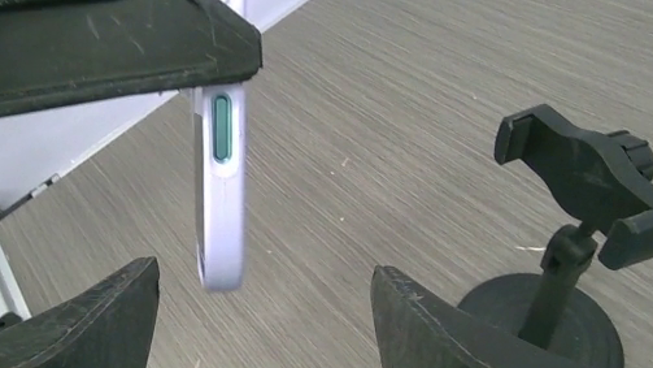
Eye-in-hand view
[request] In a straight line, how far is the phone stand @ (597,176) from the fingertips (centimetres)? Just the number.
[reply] 13.9
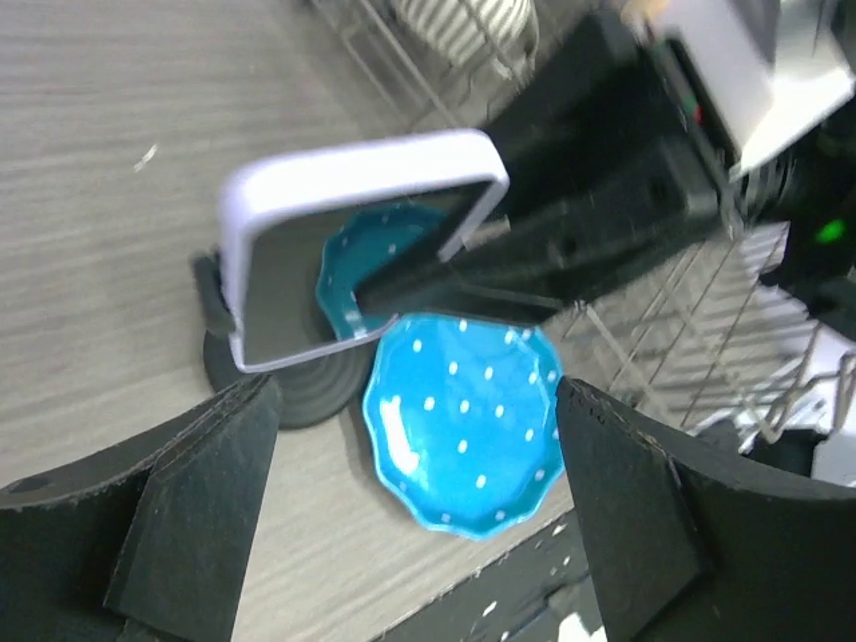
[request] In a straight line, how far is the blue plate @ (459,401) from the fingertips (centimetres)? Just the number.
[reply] 28.9
